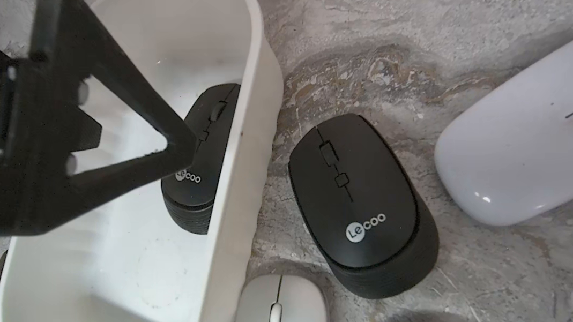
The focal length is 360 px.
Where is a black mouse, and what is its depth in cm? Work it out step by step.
Location: (370, 224)
Edges: (315, 126), (407, 289)
Apparent size = sqrt((407 - 315)**2 + (289 - 126)**2) = 187 px
True size ~ 9.8 cm
Distance from the camera = focal length * true size / apparent size = 360 * 9.8 / 187 = 18.9 cm
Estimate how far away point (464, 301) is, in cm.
18.1
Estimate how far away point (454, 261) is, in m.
0.19
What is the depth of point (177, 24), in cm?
25.9
